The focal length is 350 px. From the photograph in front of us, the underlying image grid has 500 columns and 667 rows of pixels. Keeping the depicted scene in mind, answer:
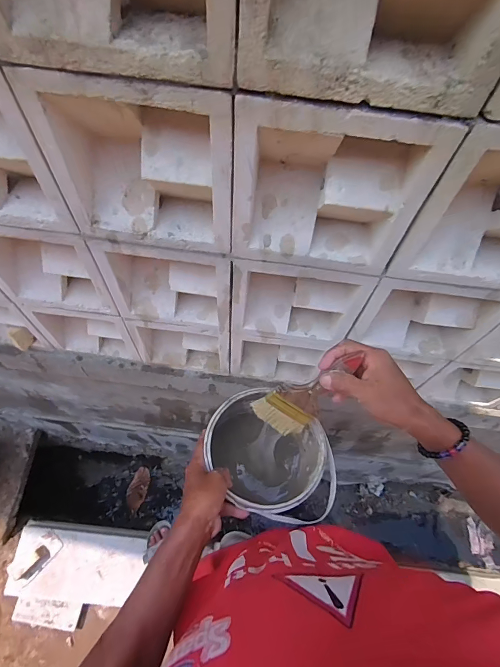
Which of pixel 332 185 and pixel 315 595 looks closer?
pixel 315 595

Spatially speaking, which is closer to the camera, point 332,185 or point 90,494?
point 332,185

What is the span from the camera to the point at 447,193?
351mm

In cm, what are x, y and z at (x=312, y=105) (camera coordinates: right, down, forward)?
(5.3, -19.3, 29.9)

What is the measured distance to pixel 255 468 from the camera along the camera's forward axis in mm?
618

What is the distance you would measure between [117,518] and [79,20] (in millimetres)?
1823

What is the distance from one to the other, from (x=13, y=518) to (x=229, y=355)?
119.1 centimetres

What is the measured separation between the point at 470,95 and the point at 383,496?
1.786 meters

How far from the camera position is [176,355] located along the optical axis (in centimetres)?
78.2

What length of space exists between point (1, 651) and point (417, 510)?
1689 mm

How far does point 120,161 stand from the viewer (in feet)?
1.396

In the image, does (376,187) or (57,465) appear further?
(57,465)

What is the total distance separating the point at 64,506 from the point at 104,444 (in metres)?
0.372

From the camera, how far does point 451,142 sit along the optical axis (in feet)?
1.017

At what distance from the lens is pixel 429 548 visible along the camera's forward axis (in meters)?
1.615

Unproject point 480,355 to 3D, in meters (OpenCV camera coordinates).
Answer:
(0.391, 0.037, 0.600)

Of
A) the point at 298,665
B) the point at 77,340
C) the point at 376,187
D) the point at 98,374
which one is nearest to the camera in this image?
the point at 298,665

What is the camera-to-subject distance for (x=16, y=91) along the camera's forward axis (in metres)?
0.318

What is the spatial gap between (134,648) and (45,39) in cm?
55.0

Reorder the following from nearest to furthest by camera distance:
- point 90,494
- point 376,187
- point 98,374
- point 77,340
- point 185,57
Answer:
1. point 185,57
2. point 376,187
3. point 77,340
4. point 98,374
5. point 90,494

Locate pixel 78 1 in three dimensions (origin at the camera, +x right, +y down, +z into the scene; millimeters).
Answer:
(-132, -256, 273)

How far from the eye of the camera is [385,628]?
0.225m

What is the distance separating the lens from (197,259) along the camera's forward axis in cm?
48.1
